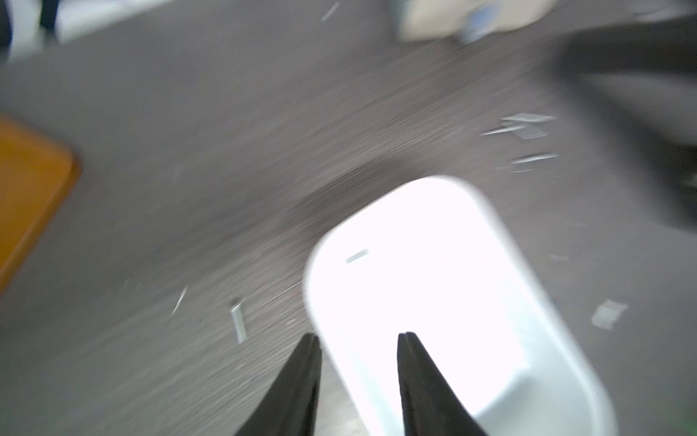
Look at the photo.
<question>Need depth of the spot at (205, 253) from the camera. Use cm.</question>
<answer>Maybe 24.1 cm.</answer>
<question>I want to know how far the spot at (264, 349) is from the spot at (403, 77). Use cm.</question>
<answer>30.4 cm or so.</answer>
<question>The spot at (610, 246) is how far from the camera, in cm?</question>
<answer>The camera is 25.7 cm from the spot at (610, 246).</answer>
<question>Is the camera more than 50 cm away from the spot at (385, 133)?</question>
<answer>no</answer>
